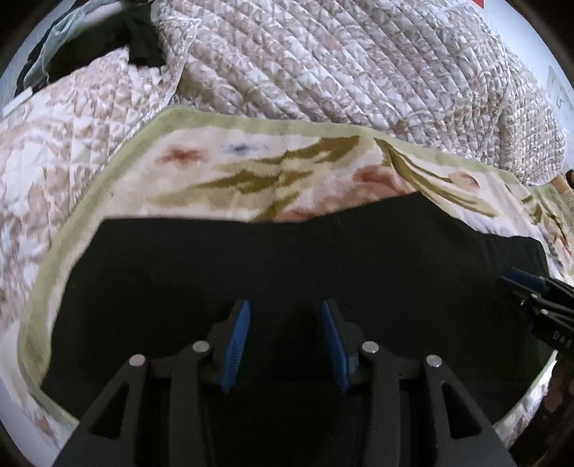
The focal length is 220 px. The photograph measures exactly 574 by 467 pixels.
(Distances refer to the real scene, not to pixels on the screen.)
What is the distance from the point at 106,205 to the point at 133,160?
0.265 feet

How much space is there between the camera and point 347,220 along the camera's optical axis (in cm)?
18.1

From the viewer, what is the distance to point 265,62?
303 millimetres

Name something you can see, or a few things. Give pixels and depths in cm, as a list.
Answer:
- black pants (287, 266): 15.1 cm
- floral blanket (251, 169): 23.5 cm

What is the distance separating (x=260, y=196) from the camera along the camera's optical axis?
21.4cm

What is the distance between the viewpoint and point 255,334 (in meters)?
0.119

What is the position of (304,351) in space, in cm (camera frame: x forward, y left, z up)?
(11.5, -1.1, -5.9)

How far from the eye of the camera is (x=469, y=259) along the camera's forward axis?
0.519 ft

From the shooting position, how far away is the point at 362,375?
0.066m

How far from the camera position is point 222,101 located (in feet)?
1.149

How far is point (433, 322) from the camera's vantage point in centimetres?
12.4

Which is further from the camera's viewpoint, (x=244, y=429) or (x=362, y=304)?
(x=362, y=304)

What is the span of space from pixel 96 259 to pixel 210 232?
3.97 inches

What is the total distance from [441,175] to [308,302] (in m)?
0.348

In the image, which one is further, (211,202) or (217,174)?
(217,174)

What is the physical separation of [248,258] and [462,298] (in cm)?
17.5

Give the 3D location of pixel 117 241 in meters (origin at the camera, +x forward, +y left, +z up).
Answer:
(0.141, 0.134, 0.004)

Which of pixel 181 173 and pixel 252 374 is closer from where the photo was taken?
pixel 252 374
